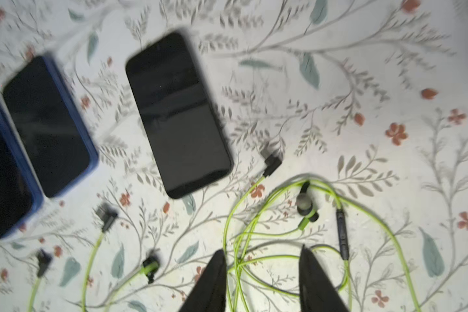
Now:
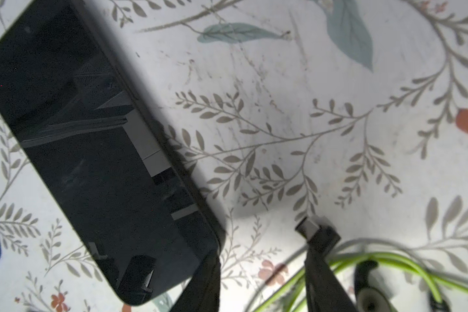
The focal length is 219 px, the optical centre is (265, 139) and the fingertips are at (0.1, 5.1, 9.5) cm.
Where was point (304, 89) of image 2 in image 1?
[285, 94]
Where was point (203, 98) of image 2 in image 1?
[235, 91]
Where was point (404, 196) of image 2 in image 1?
[328, 153]
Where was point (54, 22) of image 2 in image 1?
[172, 47]
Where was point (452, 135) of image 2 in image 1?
[352, 125]
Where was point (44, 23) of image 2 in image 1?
[167, 47]
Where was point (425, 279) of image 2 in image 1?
[335, 198]
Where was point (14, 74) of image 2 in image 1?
[143, 67]
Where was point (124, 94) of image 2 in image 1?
[198, 84]
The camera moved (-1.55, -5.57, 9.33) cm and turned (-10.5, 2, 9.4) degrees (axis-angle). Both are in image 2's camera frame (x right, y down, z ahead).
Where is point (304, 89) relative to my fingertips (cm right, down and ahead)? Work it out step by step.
In image 1: (285, 94)
Lens distortion: small, but non-square pixels can throw off triangulation
Depth by eye: about 10.0 cm
Right of the camera: about 1.7 cm
Down from the camera: about -2.1 cm
From the fingertips = (right, down, depth) - fingertips = (1.7, -2.1, 10.0) - (0.1, 5.1, 9.5) = (1.6, -7.2, 0.5) cm
Is that point where the fingertips would close? no
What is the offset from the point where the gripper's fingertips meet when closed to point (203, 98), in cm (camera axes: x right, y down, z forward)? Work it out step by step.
In image 1: (235, 91)
Lens distortion: small, but non-square pixels can throw off triangulation
Depth by eye: about 10.8 cm
Right of the camera = (x - centre x) * depth / focal length = (203 - 265) * 10.8 / 219 = -3.1 cm
Down from the camera = (y - centre y) * depth / focal length = (98 - 139) * 10.8 / 219 = -2.0 cm
From the fingertips = (right, down, depth) - fingertips = (-3.1, -2.0, 10.8) - (0.1, 5.1, 9.5) = (-3.2, -7.1, 1.3) cm
Is that point where the fingertips would close? no
